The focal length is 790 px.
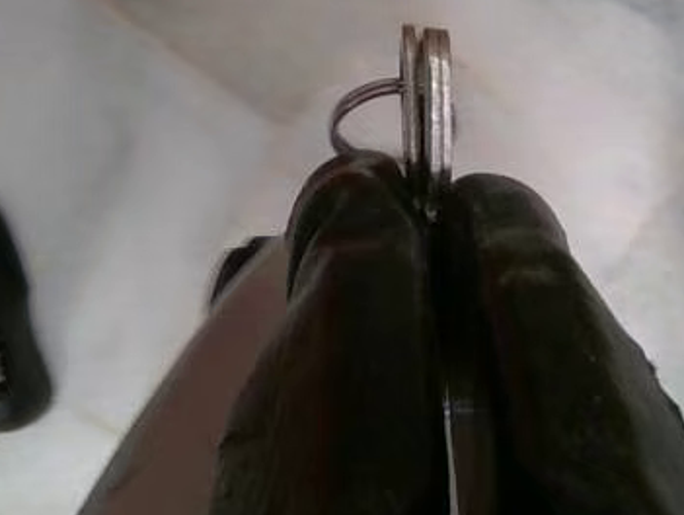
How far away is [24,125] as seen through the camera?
23.72 inches

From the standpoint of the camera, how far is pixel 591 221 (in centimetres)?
60.6

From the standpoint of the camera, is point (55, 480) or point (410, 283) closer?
point (410, 283)

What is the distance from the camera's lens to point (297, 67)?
0.586 meters

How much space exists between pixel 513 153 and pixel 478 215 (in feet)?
1.758

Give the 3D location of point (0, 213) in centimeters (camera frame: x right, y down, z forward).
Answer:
(-26.8, -3.5, 61.7)

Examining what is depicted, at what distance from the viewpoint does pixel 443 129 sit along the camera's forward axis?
0.093m

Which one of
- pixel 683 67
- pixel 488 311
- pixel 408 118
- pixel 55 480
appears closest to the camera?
pixel 488 311

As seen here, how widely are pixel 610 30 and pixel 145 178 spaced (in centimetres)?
37.9

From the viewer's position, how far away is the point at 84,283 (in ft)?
2.053

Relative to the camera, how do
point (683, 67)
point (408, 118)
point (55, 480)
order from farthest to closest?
point (55, 480)
point (683, 67)
point (408, 118)

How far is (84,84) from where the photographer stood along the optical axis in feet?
1.950

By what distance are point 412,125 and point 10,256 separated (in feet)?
1.923

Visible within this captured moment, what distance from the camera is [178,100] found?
594mm

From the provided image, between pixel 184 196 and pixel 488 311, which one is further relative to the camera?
pixel 184 196

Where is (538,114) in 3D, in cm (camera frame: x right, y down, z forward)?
(15.1, -11.1, 58.9)

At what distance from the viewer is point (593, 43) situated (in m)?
0.577

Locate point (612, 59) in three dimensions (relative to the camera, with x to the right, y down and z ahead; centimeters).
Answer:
(20.8, -15.2, 57.9)

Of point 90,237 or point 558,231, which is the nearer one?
point 558,231

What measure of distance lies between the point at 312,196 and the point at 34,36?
578mm

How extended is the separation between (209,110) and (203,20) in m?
0.068

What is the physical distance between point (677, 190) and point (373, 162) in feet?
1.885

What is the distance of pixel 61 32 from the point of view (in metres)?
0.587
